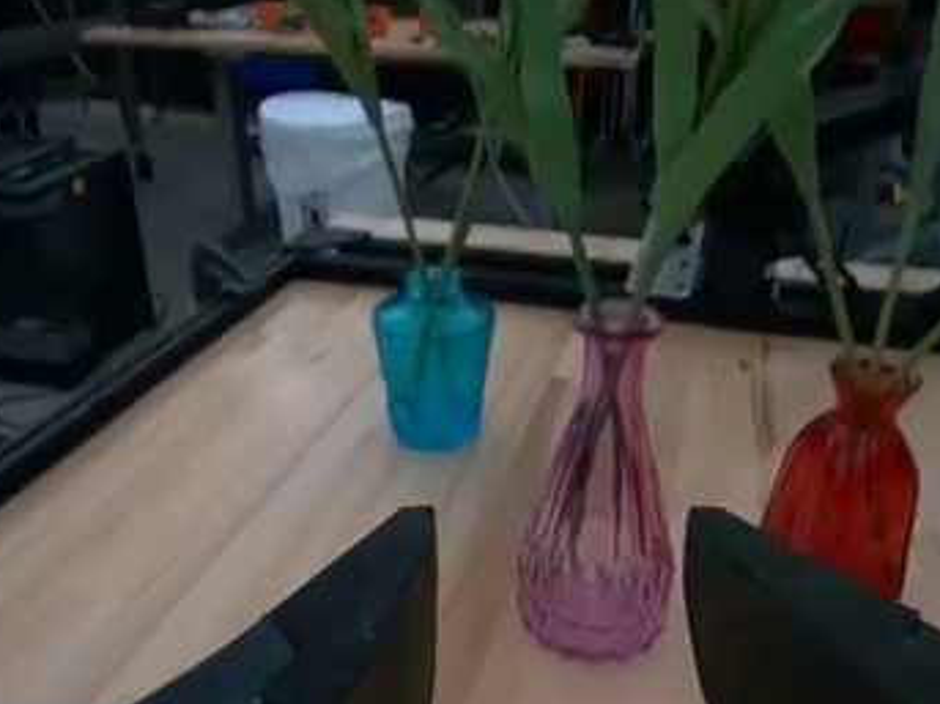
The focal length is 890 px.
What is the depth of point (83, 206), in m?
2.292
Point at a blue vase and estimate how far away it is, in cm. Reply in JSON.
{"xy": [434, 319], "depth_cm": 49.6}
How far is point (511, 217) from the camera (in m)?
3.413
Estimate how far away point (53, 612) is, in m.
0.400
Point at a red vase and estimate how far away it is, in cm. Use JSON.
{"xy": [842, 510], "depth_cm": 37.9}
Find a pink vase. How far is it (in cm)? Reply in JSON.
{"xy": [598, 546], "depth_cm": 36.7}
